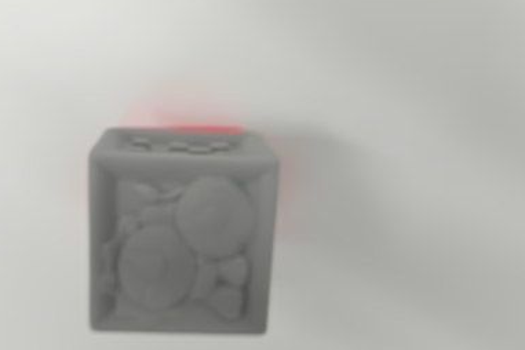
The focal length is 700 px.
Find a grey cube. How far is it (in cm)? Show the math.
Pixel: (182, 200)
Edges: (91, 228), (273, 233)
Span in the image = √((273 - 91)² + (233 - 228)²) = 182 px
True span ≈ 5.3 cm
Distance from the camera = focal length · true span / span in the image = 700 · 5.3 / 182 = 20.4 cm
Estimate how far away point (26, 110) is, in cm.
29.9
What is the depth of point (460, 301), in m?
0.319
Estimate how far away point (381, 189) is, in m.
0.306
